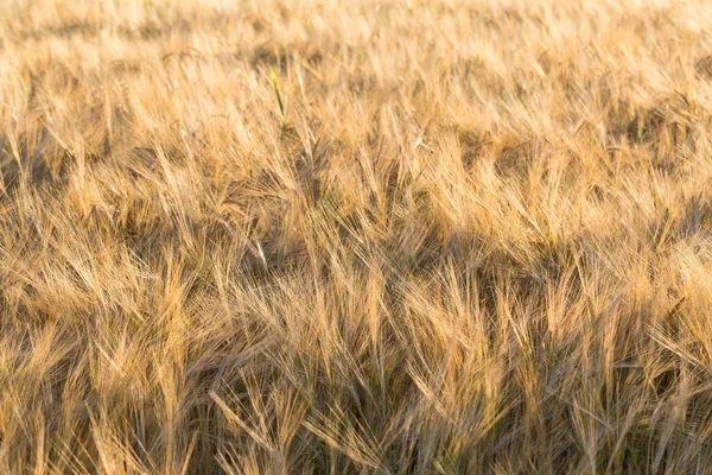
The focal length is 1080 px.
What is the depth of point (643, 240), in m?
1.96
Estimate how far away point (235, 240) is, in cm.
203.6
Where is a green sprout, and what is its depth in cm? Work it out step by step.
Location: (278, 92)
Opposite edges: (271, 68), (284, 115)
Span in the image = √((284 − 271)² + (115 − 68)²) = 49 px
Actual span ≈ 12.0 cm
Distance from the camera = focal length × actual span / span in the image = 1080 × 12.0 / 49 = 264.5 cm
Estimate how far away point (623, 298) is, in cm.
179.9
